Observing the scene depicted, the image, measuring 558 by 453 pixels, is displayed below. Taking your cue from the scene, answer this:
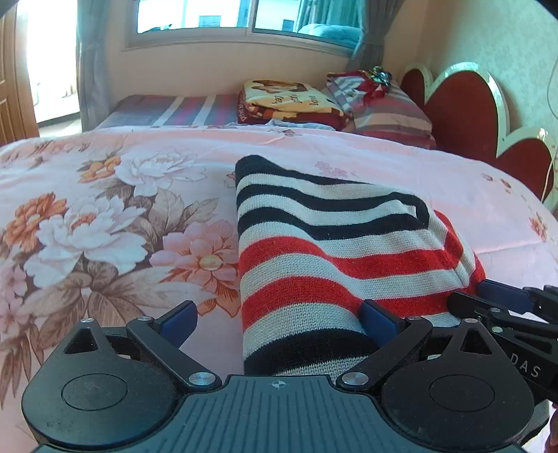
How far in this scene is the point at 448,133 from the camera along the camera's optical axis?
1178mm

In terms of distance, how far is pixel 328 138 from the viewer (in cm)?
40.3

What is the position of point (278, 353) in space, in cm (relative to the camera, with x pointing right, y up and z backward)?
(0.0, -5.0, -10.9)

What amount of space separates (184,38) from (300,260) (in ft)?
6.067

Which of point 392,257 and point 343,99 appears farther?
point 343,99

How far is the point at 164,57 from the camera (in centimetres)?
129.2

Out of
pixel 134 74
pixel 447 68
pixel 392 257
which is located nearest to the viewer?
pixel 392 257

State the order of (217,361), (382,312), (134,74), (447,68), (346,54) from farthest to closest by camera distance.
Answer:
(346,54) > (134,74) > (447,68) > (217,361) > (382,312)

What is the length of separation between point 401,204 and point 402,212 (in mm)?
11

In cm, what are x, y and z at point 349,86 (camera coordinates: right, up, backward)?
(38.5, 86.7, -122.9)

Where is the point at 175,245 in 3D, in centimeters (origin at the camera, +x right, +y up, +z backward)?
(-9.0, -0.3, -21.3)

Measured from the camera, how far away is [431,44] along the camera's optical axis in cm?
122.3

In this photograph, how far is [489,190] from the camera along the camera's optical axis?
39.5cm

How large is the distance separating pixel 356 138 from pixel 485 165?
392mm

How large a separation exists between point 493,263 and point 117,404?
1.220ft

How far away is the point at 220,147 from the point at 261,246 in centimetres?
22.4

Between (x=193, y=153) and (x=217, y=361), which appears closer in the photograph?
(x=217, y=361)

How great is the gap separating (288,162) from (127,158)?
219mm

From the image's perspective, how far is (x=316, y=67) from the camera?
149.3 cm

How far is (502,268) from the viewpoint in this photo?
0.808ft

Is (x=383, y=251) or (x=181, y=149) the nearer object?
(x=383, y=251)

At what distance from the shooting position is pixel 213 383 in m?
0.060

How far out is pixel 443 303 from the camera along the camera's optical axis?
6.27 inches
